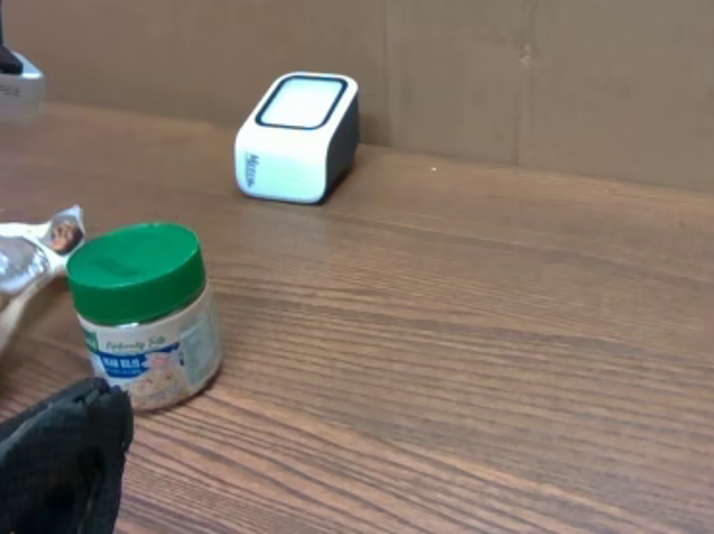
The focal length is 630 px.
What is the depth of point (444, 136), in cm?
68.0
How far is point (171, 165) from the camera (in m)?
0.652
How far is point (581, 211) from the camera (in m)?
0.563
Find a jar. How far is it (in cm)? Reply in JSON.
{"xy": [144, 308], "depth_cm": 31.1}
